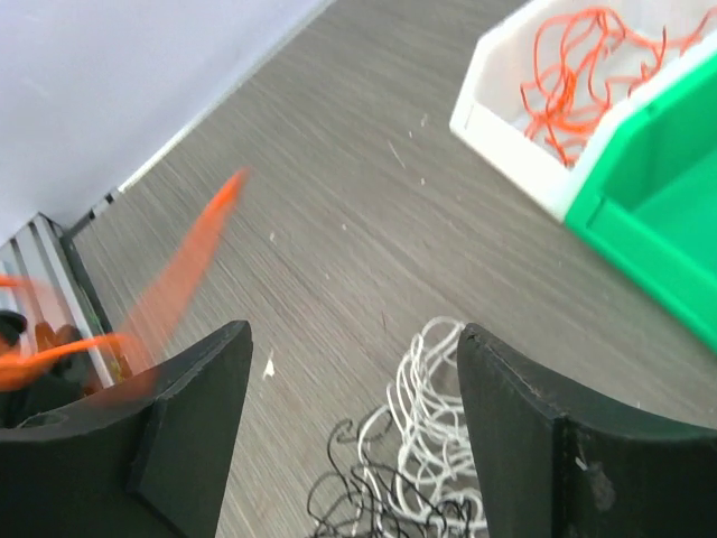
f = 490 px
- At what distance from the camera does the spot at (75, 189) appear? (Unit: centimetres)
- 61.2 centimeters.
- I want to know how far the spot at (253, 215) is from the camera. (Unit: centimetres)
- 45.0 centimeters.
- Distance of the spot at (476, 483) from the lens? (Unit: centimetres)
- 27.2 centimeters.
